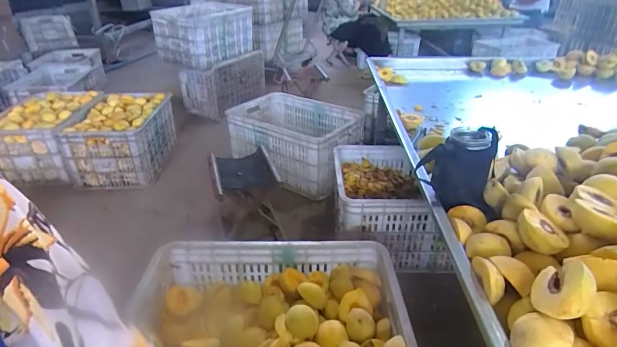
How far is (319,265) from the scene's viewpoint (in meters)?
0.878

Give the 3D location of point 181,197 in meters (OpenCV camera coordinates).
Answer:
(-0.535, 0.100, 1.514)

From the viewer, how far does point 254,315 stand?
0.788m

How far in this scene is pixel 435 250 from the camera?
1.117m

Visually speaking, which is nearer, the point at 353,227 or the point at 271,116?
the point at 353,227

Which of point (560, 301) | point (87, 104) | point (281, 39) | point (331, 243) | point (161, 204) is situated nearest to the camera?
point (560, 301)

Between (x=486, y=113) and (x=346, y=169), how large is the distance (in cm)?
57.0

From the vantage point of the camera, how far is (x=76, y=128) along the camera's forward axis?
1.464m

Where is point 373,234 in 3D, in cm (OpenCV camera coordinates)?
(19.2, 18.0, 109.3)

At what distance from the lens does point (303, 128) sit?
1.783 meters

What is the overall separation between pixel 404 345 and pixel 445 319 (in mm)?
404

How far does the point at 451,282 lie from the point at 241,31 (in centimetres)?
160.6

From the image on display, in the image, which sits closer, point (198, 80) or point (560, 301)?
point (560, 301)

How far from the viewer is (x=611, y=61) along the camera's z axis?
5.271 feet

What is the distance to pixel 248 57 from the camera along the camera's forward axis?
6.852 feet

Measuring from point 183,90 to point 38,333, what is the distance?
81.38 inches

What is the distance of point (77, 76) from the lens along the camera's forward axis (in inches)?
86.85

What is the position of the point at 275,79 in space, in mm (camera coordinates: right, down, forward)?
(-247, -690, 2640)

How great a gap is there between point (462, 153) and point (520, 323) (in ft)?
1.046

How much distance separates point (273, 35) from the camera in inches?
95.38

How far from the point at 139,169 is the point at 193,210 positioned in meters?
0.295

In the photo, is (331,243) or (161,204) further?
(161,204)

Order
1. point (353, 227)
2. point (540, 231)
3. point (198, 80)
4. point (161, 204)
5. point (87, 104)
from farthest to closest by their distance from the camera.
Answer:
point (198, 80) > point (87, 104) > point (161, 204) > point (353, 227) > point (540, 231)
